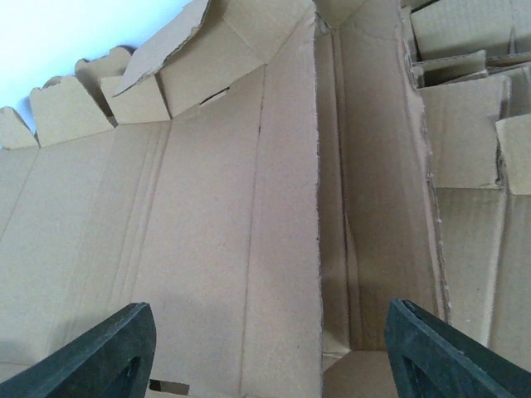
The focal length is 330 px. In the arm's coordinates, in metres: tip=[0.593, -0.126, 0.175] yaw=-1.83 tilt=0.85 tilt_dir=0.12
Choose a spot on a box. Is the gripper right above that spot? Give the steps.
Box: pixel (238, 184)
Where the gripper would land: (294, 319)
Offset right in the image ≈ -0.039 m
Offset up in the image ≈ 0.067 m
Image right, in the arm's axes = (cos(yaw), sin(yaw)) = (cos(-1.83), sin(-1.83)) = (-0.256, -0.967)
Image up, in the arm's axes = (-sin(yaw), cos(yaw)) = (0.967, -0.256)
Move = offset right · image right + offset up · image up = -0.039 · (-0.256, -0.967) + 0.067 · (0.967, -0.256) = (0.075, 0.021) m
New position = tip + move = (0.593, -0.126) + (0.075, 0.021) = (0.668, -0.105) m
Length of the move = √(0.075² + 0.021²) = 0.078 m
Lined up (within 0.02 m)? 0.078 ≥ 0.02, so no
